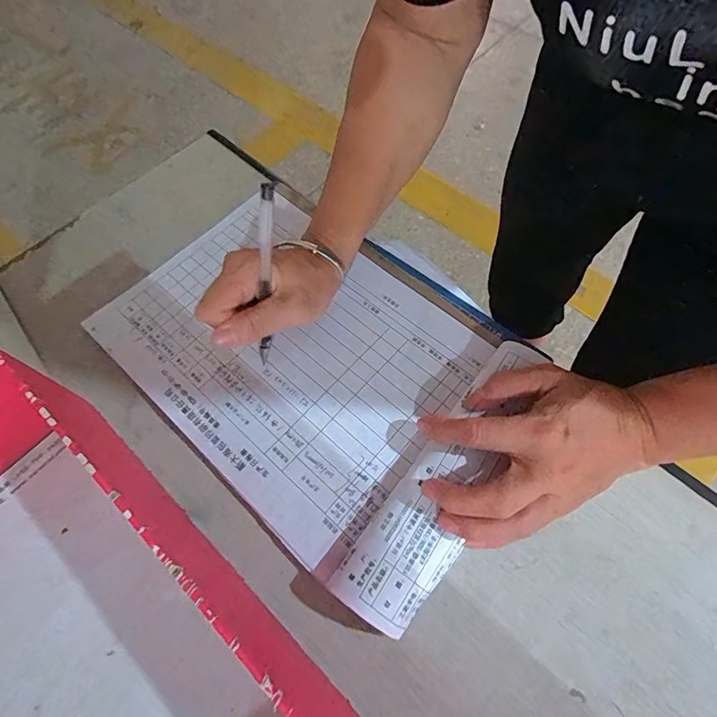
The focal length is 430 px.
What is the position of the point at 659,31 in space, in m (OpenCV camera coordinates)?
(0.137, -0.149, 0.197)

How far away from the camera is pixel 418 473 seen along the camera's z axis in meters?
0.29

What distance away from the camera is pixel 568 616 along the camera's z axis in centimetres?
27.4

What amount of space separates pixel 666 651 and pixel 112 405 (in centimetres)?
41.5

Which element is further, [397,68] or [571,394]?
[397,68]

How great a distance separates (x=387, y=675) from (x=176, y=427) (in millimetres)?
220

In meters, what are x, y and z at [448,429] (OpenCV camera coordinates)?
(0.059, 0.047, 0.286)

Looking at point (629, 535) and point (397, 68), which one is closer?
point (629, 535)

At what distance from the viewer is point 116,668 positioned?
0.859 ft

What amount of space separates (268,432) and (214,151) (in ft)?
1.04

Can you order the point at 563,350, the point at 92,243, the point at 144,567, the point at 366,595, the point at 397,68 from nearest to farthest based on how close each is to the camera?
the point at 366,595 → the point at 144,567 → the point at 397,68 → the point at 92,243 → the point at 563,350

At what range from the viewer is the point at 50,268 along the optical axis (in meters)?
0.40

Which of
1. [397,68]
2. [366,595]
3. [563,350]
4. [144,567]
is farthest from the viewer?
[563,350]

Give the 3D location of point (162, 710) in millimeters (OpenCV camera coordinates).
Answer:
(-114, 205, 253)

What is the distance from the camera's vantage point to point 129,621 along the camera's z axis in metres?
0.27

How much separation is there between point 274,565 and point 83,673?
0.403 feet

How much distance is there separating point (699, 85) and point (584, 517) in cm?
25.8

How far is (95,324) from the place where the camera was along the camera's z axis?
366 millimetres

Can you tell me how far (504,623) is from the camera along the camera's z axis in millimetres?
272

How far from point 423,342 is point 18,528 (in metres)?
0.32

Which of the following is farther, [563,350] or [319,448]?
[563,350]

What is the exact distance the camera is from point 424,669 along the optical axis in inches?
10.33

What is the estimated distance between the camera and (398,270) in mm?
381
